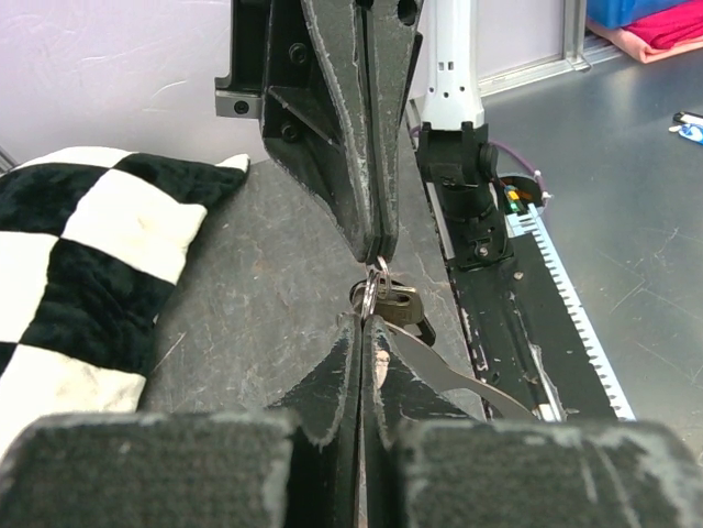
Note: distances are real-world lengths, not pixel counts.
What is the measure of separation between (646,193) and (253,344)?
1.746 feet

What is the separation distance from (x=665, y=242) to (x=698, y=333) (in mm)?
120

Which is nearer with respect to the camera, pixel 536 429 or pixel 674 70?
pixel 536 429

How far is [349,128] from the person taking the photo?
144 millimetres

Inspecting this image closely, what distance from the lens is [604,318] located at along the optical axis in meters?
0.49

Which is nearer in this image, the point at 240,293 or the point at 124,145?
the point at 240,293

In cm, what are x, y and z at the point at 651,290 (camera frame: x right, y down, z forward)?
(32.4, 2.9, 49.7)

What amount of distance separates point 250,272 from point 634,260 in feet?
1.64

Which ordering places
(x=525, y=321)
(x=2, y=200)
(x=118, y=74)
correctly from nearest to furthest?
(x=525, y=321)
(x=2, y=200)
(x=118, y=74)

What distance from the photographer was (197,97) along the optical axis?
82.2 cm

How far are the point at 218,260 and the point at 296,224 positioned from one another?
13.2 centimetres

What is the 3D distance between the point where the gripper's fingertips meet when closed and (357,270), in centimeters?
49.4

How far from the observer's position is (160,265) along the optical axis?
64.8 cm

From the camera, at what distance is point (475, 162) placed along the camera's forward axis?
20.57 inches

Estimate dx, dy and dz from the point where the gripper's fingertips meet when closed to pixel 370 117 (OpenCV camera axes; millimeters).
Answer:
(2, -65, -2)

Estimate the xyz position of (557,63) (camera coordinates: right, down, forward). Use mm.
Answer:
(351, -341, 792)

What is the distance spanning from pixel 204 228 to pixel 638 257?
634 mm

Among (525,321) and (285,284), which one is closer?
(525,321)

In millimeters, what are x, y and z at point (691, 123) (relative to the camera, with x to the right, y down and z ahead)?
(457, -188, 616)

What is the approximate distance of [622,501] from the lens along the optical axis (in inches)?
1.16

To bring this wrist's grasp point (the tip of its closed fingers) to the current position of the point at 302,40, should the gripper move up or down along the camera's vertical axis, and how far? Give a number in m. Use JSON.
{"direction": "up", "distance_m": 0.100}

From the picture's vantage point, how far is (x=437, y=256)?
0.62m

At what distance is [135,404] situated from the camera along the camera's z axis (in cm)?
57.0

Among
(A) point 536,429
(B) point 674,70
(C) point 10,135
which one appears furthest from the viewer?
(C) point 10,135

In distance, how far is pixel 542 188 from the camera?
24.83 inches

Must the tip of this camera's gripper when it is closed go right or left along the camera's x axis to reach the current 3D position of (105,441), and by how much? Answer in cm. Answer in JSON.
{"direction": "left", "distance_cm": 2.1}

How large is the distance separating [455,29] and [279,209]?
397mm
